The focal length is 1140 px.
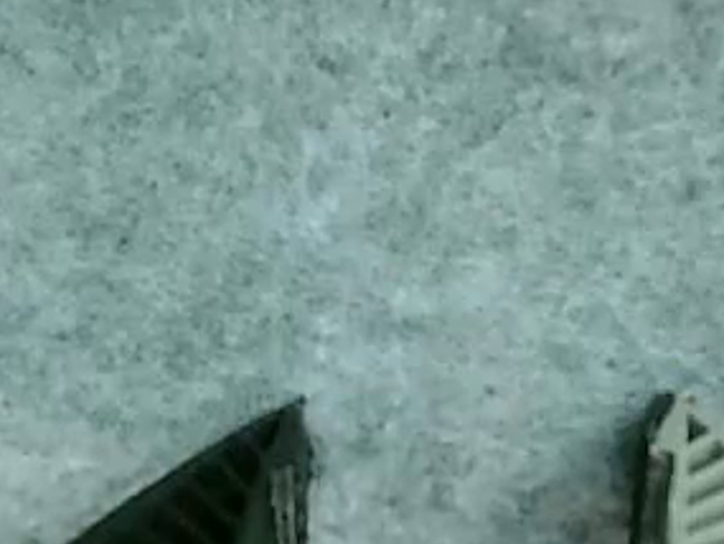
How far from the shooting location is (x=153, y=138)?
130 millimetres

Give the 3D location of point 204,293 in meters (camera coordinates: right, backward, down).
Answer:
(-0.019, -0.135, 0.003)

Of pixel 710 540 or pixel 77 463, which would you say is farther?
pixel 77 463

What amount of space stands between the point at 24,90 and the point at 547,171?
0.06 m

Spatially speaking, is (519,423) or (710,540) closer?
(710,540)

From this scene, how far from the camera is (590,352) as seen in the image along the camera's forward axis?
0.14 m

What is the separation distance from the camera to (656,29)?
0.13 metres

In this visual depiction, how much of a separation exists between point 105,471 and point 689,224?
76 millimetres

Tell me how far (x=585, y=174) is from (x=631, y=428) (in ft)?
0.11

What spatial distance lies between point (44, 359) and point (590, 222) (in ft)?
0.22

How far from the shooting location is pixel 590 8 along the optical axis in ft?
0.42

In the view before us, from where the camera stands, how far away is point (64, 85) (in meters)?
0.13

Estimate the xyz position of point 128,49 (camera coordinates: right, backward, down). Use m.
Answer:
(-0.026, -0.128, -0.025)

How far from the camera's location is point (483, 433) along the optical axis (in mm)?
141

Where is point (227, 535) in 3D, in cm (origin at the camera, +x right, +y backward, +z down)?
(-1.3, -11.2, 2.6)

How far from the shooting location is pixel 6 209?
131mm

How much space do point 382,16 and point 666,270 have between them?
0.04 metres

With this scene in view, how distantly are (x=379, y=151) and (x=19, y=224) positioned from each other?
43 mm

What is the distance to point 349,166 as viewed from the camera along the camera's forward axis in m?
0.13

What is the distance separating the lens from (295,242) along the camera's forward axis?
13.4 centimetres
